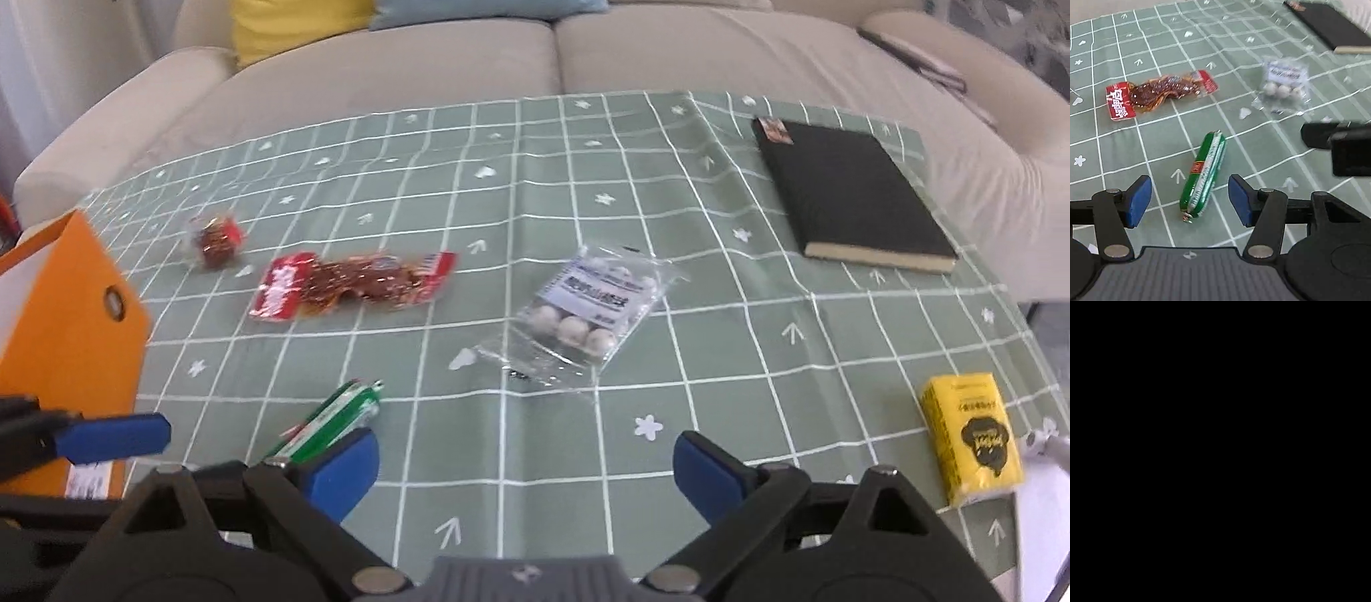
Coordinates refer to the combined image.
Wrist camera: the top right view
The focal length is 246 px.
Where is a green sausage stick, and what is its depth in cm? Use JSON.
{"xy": [1204, 170], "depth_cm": 20.7}
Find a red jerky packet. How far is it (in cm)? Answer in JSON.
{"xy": [1152, 97], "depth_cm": 28.4}
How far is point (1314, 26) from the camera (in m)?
0.406
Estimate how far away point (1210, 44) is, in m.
0.377
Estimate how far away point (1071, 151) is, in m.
0.250
